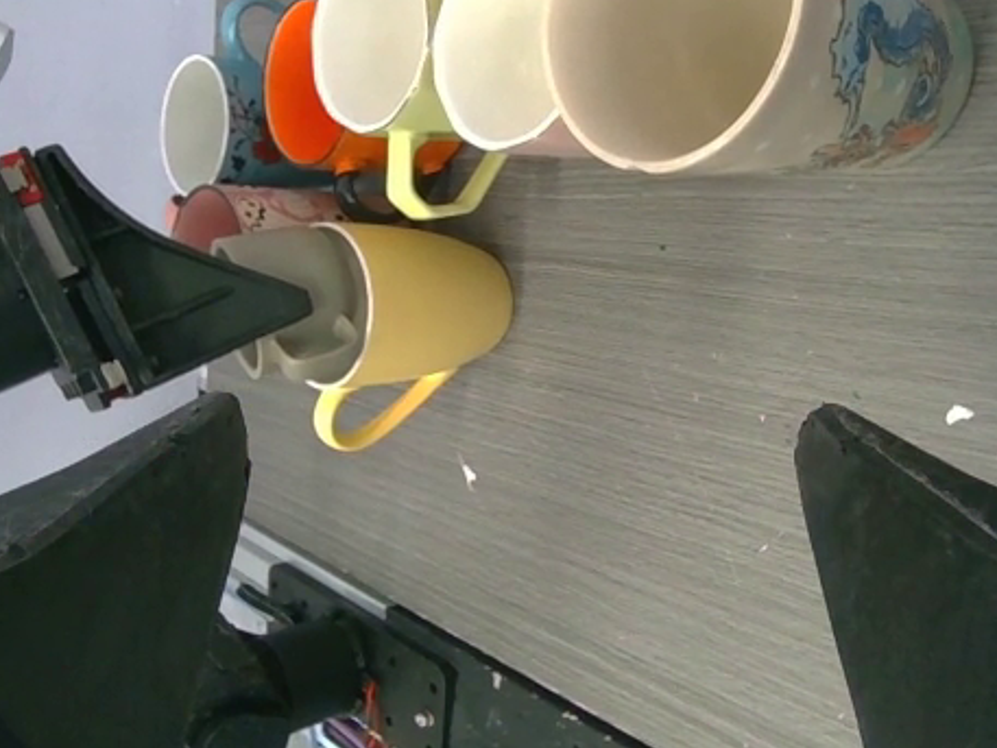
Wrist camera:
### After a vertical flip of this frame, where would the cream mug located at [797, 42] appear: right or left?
Right.

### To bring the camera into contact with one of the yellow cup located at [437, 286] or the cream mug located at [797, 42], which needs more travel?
The yellow cup.

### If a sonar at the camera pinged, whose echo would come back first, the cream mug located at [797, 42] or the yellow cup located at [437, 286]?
The cream mug.

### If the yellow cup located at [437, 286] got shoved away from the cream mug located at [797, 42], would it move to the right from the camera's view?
No.

